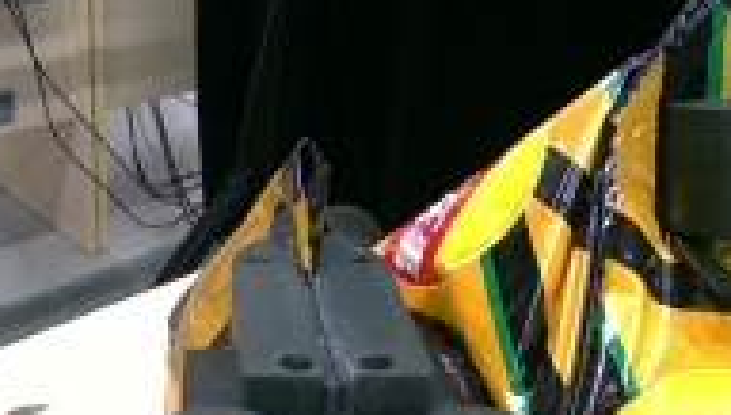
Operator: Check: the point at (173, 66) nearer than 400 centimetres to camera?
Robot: Yes.
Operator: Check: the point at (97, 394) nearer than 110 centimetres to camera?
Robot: Yes.
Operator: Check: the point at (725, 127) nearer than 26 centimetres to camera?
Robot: Yes.
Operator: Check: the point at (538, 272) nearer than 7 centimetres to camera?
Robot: No.
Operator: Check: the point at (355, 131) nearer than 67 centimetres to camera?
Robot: No.
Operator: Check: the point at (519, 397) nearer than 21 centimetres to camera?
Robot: Yes.
